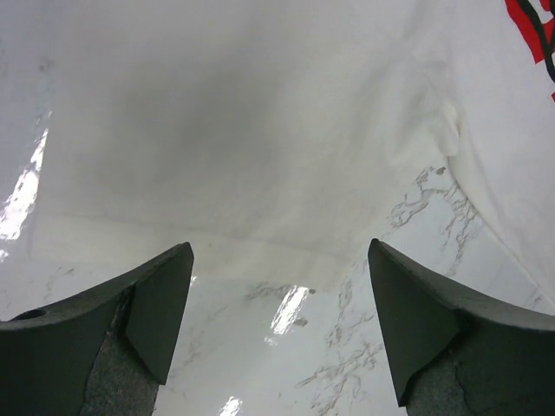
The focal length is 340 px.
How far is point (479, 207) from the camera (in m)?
0.275
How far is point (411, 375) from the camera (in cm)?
10.1
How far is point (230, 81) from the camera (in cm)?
17.7
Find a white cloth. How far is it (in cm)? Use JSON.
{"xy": [251, 130], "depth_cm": 18.9}
